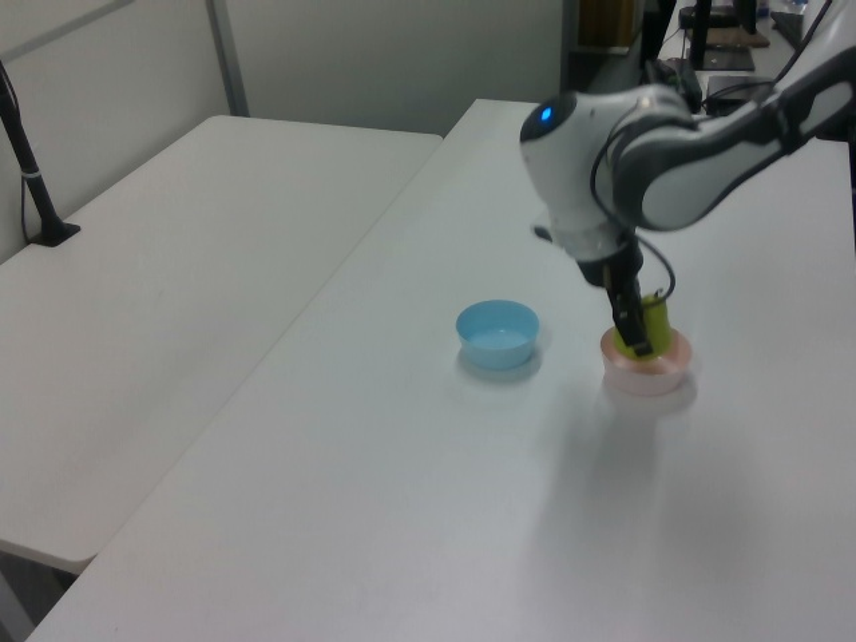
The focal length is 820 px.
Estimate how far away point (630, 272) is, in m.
0.94
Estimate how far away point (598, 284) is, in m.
0.96
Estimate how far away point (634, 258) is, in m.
0.94
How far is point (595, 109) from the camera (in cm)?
82.9
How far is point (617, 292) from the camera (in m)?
0.96
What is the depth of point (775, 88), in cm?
74.0
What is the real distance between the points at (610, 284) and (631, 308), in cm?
5.2
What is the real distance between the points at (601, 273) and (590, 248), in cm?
4.6
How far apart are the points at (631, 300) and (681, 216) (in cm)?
20.7
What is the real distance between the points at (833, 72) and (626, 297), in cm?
33.2
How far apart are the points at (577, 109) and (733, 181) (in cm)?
16.9
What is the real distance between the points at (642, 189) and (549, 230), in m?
0.20
